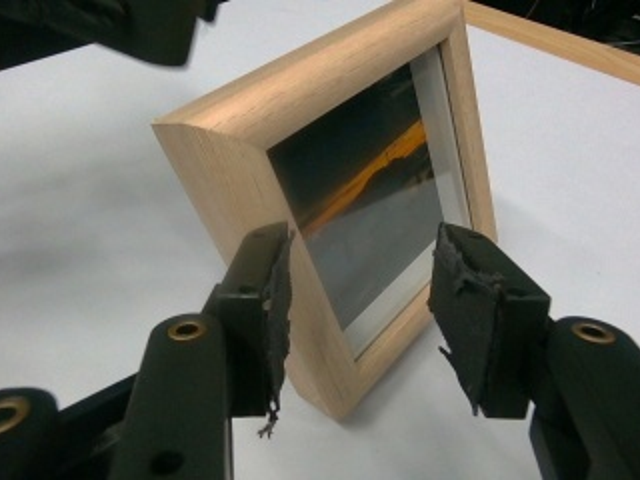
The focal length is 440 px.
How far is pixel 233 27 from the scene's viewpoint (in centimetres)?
43.1

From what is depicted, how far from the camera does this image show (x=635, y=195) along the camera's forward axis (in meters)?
0.25

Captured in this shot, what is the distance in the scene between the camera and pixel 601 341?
0.209ft

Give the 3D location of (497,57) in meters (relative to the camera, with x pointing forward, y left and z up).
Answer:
(0.368, -0.151, 0.156)

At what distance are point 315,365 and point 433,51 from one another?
11.9 centimetres

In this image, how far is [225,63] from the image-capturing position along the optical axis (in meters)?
0.38

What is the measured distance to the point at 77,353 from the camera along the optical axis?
7.76 inches

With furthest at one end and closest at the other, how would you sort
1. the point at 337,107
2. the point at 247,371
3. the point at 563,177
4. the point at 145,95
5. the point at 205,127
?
the point at 145,95
the point at 563,177
the point at 337,107
the point at 205,127
the point at 247,371

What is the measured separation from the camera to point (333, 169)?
0.468ft

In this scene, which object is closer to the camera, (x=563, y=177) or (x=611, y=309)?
(x=611, y=309)

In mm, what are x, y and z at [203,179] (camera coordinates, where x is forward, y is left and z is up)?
(109, 29, 15)

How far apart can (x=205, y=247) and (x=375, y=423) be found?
5.01 inches

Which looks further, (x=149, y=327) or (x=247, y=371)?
(x=149, y=327)

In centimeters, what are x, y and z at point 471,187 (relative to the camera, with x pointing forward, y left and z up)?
(18.3, -6.3, 2.2)

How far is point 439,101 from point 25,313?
0.22m

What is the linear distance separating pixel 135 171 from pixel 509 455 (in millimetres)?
260

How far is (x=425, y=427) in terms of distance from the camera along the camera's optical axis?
0.559 feet

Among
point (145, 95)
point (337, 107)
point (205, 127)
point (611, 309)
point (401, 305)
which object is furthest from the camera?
point (145, 95)

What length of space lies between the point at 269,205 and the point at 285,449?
0.354 feet

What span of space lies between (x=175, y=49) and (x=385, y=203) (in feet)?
0.29

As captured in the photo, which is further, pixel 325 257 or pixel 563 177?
pixel 563 177

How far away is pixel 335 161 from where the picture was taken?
142mm

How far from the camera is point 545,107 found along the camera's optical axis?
1.034 feet
